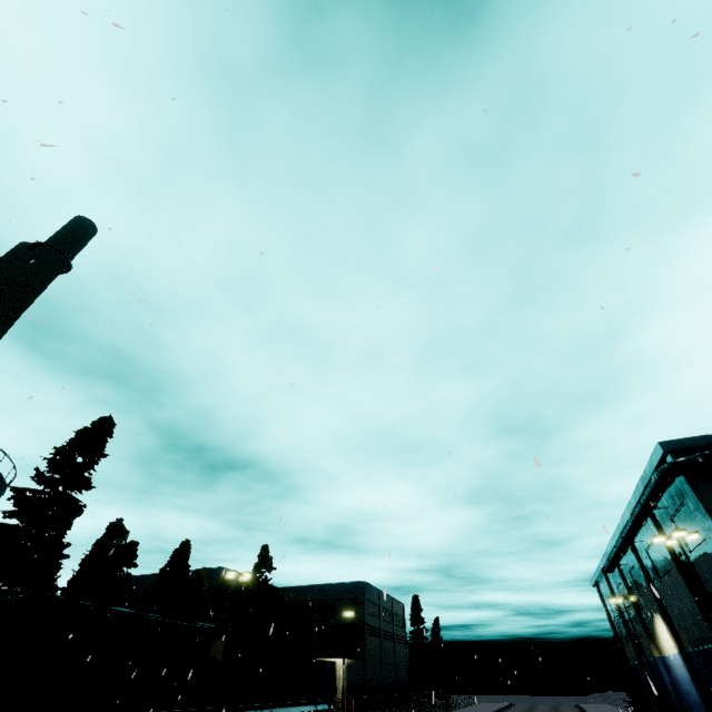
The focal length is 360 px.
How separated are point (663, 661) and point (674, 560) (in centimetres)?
2047

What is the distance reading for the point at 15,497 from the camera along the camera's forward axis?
2114cm

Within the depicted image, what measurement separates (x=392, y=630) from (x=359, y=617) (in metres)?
15.3

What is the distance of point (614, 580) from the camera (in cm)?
4978

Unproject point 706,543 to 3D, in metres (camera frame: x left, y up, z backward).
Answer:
(-24.40, -13.03, -24.75)

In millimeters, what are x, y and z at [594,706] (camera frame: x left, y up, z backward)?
(-39129, -57554, -58375)

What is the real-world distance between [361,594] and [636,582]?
37.5 meters

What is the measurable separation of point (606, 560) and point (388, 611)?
38679mm

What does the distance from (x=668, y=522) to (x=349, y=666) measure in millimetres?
42187

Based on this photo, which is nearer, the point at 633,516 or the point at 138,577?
the point at 633,516

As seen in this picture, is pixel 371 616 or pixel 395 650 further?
pixel 395 650

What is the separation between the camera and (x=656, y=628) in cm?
3834

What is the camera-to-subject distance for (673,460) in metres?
25.0

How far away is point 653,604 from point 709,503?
23616 mm

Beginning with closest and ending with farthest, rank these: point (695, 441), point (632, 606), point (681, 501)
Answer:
point (695, 441) < point (681, 501) < point (632, 606)

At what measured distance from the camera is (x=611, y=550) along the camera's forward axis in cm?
4412

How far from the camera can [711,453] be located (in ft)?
78.3

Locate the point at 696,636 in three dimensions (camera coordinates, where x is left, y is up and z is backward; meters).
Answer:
(-28.49, -23.47, -29.75)

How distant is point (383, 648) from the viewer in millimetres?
58875

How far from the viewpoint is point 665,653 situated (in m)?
37.7

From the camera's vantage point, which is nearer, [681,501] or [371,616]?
[681,501]

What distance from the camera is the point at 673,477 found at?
24.8 m

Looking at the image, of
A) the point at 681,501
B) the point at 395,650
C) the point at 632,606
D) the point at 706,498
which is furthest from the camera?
the point at 395,650
